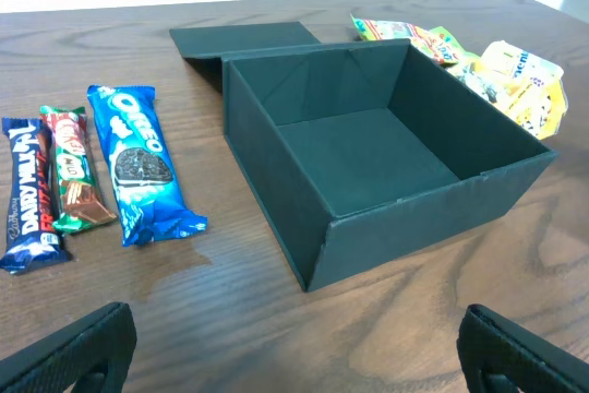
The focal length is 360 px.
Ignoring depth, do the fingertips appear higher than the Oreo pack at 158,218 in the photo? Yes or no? No
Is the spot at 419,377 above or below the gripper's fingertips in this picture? Below
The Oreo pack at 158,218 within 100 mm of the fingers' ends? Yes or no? No
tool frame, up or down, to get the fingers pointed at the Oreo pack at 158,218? Down
